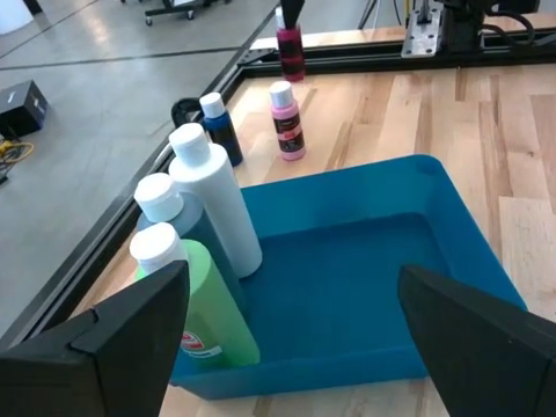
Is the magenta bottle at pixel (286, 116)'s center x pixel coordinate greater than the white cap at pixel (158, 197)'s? yes
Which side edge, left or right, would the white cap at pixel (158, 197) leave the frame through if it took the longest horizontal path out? right
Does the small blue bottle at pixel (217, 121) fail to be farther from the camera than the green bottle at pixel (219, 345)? no
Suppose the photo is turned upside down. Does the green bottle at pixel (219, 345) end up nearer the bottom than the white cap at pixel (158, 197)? no
